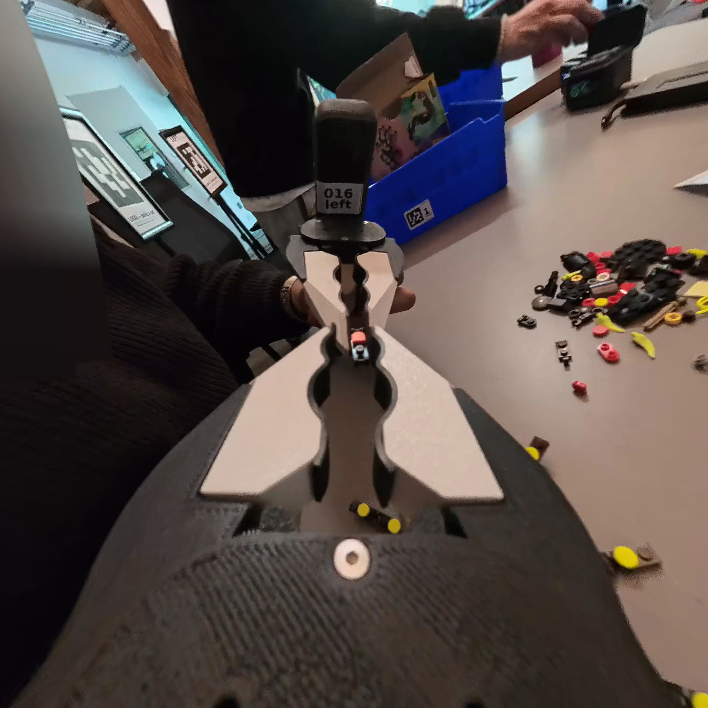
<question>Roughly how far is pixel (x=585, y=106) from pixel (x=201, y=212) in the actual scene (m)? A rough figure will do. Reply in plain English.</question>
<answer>It comes to 1.41 m.</answer>
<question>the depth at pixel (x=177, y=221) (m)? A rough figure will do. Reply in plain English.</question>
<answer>Its depth is about 1.21 m.</answer>
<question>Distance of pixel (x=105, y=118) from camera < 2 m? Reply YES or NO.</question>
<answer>NO</answer>
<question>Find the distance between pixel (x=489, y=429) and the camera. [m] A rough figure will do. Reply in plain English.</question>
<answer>Looks like 0.08 m.</answer>
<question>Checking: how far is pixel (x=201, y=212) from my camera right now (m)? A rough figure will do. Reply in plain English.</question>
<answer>Roughly 1.36 m from the viewpoint.</answer>
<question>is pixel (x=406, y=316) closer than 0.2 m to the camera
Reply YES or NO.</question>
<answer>NO</answer>
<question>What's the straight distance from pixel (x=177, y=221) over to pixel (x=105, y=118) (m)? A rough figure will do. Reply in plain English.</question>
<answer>Estimated: 3.82 m.</answer>
